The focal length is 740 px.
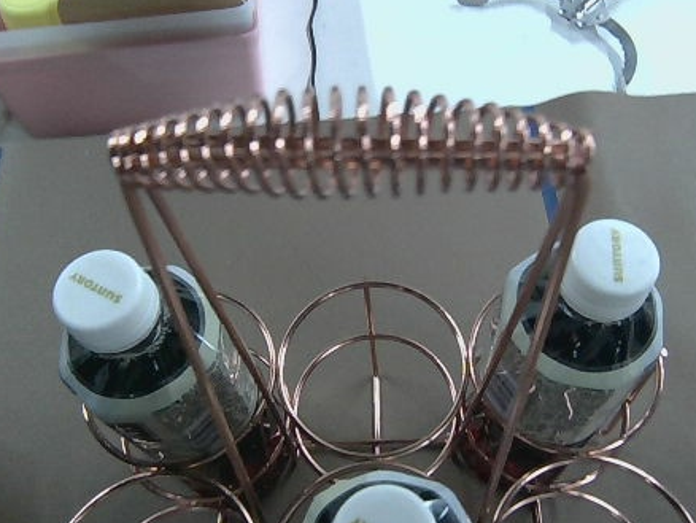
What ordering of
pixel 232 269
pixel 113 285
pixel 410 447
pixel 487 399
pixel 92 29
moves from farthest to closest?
pixel 92 29 → pixel 232 269 → pixel 410 447 → pixel 487 399 → pixel 113 285

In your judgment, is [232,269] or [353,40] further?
[353,40]

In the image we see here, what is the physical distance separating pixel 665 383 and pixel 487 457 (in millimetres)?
137

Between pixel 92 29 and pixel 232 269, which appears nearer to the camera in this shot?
pixel 232 269

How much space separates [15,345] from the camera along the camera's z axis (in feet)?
1.606

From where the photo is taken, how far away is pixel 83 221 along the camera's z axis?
548mm

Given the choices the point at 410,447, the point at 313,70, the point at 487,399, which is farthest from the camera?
the point at 313,70

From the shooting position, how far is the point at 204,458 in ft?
1.109

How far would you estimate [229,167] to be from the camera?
155 millimetres

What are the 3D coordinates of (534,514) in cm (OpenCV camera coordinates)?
(10.1, 13.7, 39.5)

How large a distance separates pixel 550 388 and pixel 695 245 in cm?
27.3

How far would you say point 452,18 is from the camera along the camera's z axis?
820 millimetres

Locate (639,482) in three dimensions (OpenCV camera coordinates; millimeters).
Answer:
(162, 123, 402)

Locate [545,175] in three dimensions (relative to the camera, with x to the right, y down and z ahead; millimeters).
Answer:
(42, -18, 157)

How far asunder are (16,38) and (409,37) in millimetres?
394

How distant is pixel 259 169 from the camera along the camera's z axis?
152 millimetres

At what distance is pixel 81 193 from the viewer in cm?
56.6

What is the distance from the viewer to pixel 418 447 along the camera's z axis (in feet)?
1.367

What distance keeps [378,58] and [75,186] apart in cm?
36.2

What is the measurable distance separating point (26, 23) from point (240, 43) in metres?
0.179

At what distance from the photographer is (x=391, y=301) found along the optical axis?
48.7cm

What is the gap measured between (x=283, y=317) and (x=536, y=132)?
1.159ft

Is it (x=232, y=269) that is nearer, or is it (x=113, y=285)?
(x=113, y=285)
